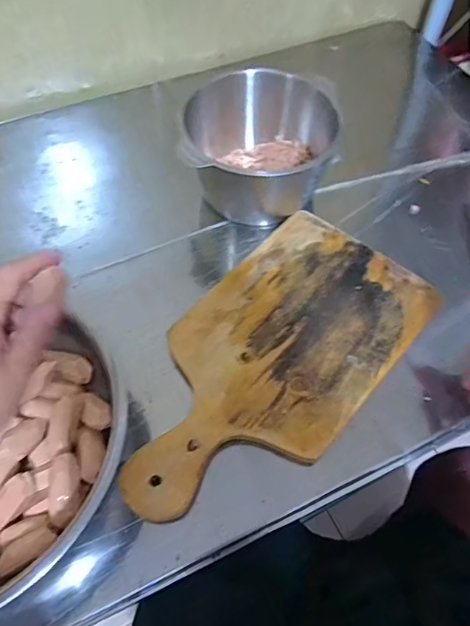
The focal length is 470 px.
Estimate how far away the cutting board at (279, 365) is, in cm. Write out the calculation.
Endpoints: (364, 245), (142, 520)
Physical size: about 33.4 cm
Size in pixels = sqrt((364 - 142)^2 + (520 - 245)^2) = 353 px
Depth = focal length * physical size / size in pixels = 470 * 33.4 / 353 = 44.5 cm
